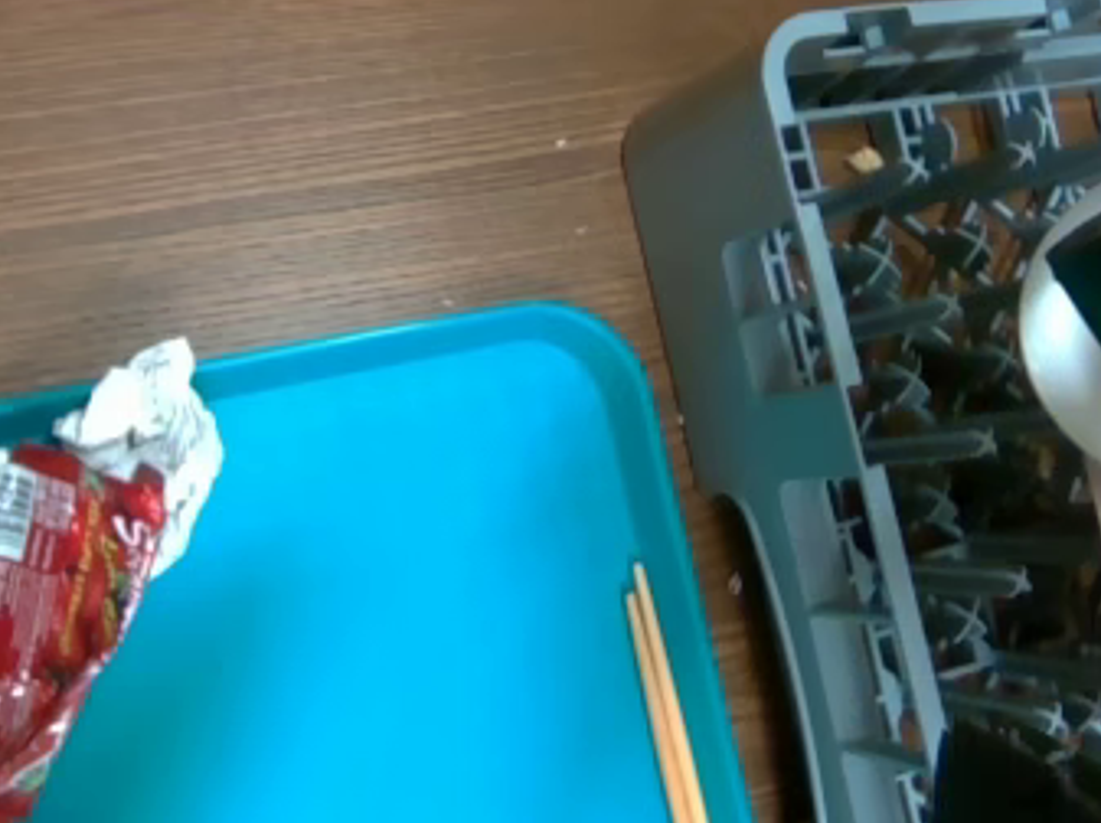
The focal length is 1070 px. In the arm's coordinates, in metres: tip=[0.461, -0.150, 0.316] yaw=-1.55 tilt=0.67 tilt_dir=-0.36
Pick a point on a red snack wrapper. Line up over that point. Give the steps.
Red snack wrapper: at (57, 530)
Where the gripper would land: (186, 594)
Gap right in the picture: about -0.047 m
Gap up in the picture: about 0.023 m
Picture right, in the arm's axes = (cos(yaw), sin(yaw)) = (cos(-1.55), sin(-1.55)) = (0.021, -1.000)
Picture up, in the arm's axes = (-sin(yaw), cos(yaw)) = (1.000, 0.021)
Move = gap right * picture right + gap up * picture up = -0.047 * (0.021, -1.000) + 0.023 * (1.000, 0.021) = (0.022, 0.047) m
New position = tip + move = (0.461, -0.150) + (0.022, 0.047) = (0.483, -0.103) m
Length of the move = sqrt(0.022^2 + 0.047^2) = 0.052 m
Lined up to begin with (within 0.02 m)? 0.052 >= 0.02, so no
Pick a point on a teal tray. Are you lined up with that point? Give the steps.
Teal tray: at (354, 782)
Where the gripper would land: (186, 594)
Gap right in the picture: about 0.066 m
Gap up in the picture: about -0.070 m
Picture right, in the arm's axes = (cos(yaw), sin(yaw)) = (cos(-1.55), sin(-1.55)) = (0.021, -1.000)
Picture up, in the arm's axes = (-sin(yaw), cos(yaw)) = (1.000, 0.021)
Move = gap right * picture right + gap up * picture up = 0.066 * (0.021, -1.000) + (-0.070) * (1.000, 0.021) = (-0.069, -0.067) m
New position = tip + move = (0.461, -0.150) + (-0.069, -0.067) = (0.392, -0.217) m
Length of the move = sqrt((-0.069)^2 + (-0.067)^2) = 0.096 m
Lined up (within 0.02 m)? 0.096 >= 0.02, so no
